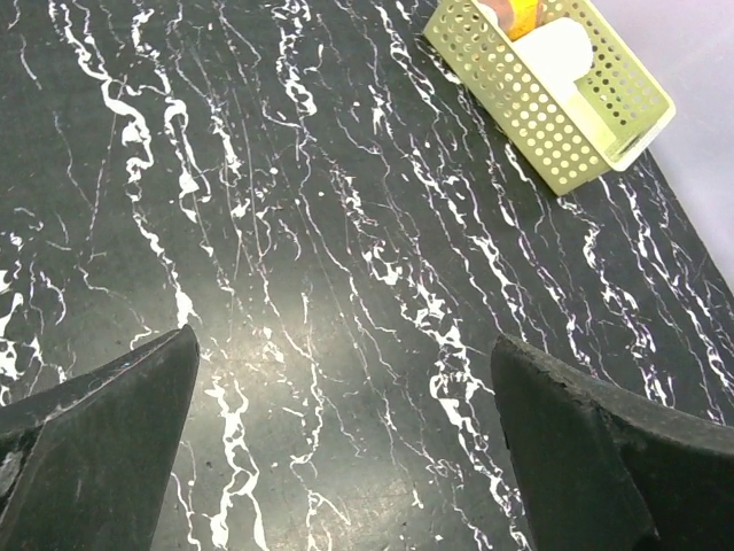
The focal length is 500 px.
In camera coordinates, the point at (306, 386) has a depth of 39.9 cm.
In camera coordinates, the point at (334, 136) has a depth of 50.3 cm.
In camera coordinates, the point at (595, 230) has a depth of 63.7 cm.
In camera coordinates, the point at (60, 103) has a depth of 39.0 cm.
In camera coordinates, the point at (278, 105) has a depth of 48.5 cm.
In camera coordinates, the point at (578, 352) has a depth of 54.7 cm.
